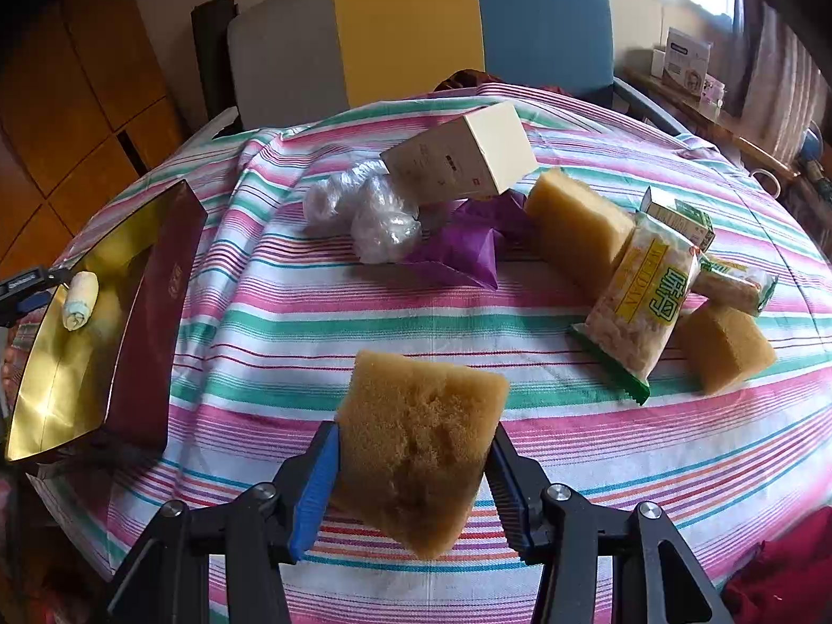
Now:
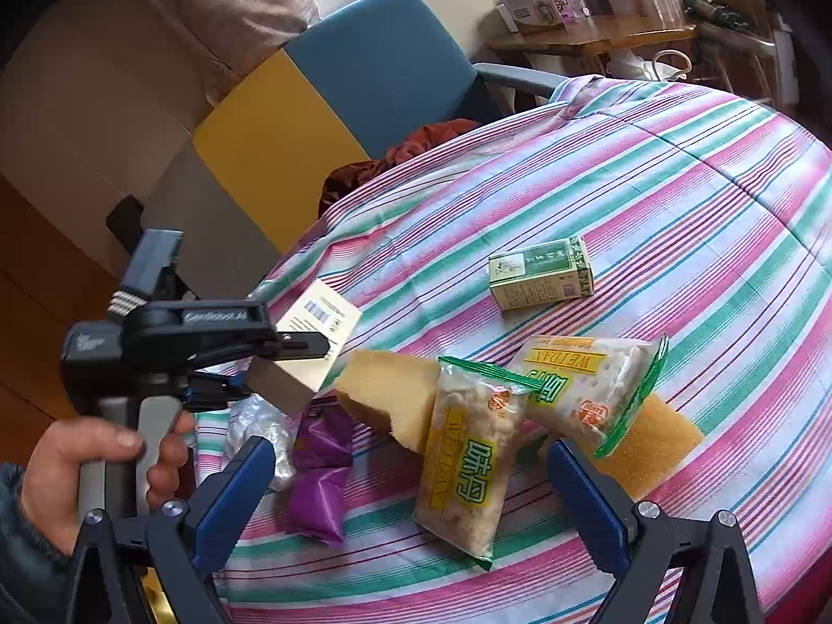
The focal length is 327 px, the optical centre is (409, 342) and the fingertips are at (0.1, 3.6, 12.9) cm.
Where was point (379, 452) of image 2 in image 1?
[522, 265]
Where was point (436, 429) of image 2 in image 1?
[637, 251]
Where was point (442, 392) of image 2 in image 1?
[644, 228]
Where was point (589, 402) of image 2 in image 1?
[749, 282]
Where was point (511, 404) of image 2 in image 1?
[695, 263]
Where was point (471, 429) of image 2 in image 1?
[670, 261]
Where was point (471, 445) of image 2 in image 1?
[670, 272]
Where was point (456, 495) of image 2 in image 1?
[648, 308]
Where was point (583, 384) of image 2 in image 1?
[740, 274]
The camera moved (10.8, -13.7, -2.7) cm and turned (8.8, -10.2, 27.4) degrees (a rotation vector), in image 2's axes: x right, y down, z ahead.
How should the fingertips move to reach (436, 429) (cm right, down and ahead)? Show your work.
Match in image 1: (637, 251)
Lens distortion: too large to triangulate
Depth: about 16.6 cm
Right of the camera = (x - centre x) * depth / focal length = (436 - 409) * 16.6 / 327 = 1.4 cm
Down from the camera = (y - centre y) * depth / focal length = (429 - 342) * 16.6 / 327 = 4.4 cm
Offset = (right, down, depth) - fingertips = (1.4, 4.4, 16.6) - (0.1, 3.6, 12.9) = (1.3, 0.8, 3.7) cm
Would closing now pinch that exact spot? no
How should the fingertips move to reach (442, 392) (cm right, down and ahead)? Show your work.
Match in image 1: (644, 228)
Lens distortion: too large to triangulate
Depth: about 16.7 cm
Right of the camera = (x - centre x) * depth / focal length = (442 - 409) * 16.7 / 327 = 1.7 cm
Down from the camera = (y - centre y) * depth / focal length = (392 - 342) * 16.7 / 327 = 2.6 cm
Offset = (right, down, depth) - fingertips = (1.7, 2.6, 16.7) - (0.1, 3.6, 12.9) = (1.6, -1.0, 3.8) cm
Would closing now pinch that exact spot? no
